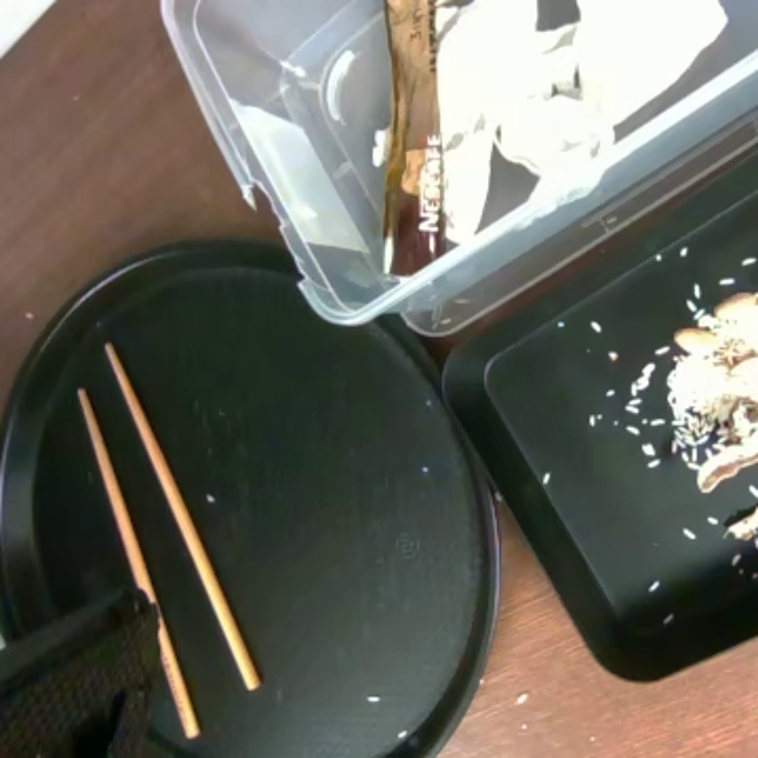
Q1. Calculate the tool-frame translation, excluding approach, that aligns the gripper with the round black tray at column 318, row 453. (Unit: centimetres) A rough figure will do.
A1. left 10 cm / down 14 cm

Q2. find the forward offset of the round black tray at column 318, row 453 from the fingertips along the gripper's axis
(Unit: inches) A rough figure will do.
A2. roughly 11 in

